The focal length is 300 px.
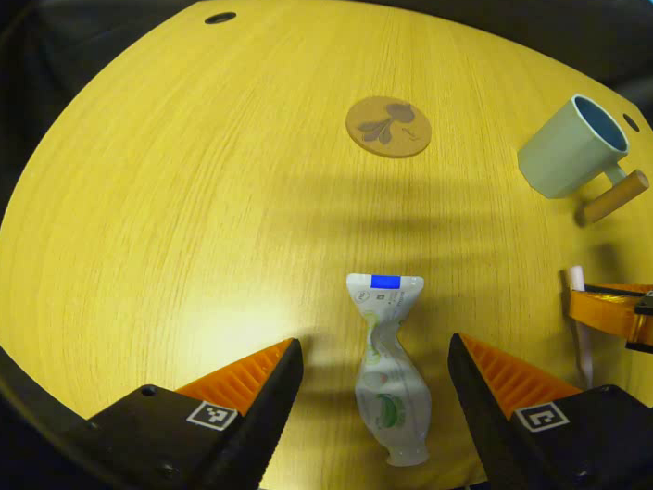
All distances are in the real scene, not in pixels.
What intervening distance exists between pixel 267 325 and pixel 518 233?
0.718 ft

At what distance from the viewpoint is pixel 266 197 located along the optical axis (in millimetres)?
218

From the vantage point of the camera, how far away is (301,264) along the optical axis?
204mm

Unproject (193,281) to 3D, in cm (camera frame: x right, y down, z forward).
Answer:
(-9.6, 3.0, 19.6)

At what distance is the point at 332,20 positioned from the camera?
0.321 m

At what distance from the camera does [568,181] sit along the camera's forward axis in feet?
0.643

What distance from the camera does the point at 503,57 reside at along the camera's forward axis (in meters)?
0.329

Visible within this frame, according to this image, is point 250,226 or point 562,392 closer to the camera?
point 562,392

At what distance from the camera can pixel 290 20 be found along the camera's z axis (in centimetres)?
31.3

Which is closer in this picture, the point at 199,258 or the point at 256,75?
the point at 199,258

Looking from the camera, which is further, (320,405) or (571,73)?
(571,73)

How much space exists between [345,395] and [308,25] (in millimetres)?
485

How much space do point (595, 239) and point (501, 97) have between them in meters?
0.231

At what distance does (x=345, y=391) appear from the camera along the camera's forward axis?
0.176 m

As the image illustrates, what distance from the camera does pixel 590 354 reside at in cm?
16.9

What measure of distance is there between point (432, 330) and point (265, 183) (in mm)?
174

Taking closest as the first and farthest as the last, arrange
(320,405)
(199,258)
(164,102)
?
(320,405) < (199,258) < (164,102)

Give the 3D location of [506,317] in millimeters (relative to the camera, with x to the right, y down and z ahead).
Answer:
(137, 68, 195)

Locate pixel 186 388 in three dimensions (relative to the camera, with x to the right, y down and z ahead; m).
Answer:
(-0.059, 0.066, 0.097)

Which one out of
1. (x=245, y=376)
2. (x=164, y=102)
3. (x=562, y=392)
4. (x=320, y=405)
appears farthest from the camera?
(x=164, y=102)

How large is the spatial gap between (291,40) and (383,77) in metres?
0.143

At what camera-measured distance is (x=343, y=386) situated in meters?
0.177

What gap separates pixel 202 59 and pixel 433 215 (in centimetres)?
33.6
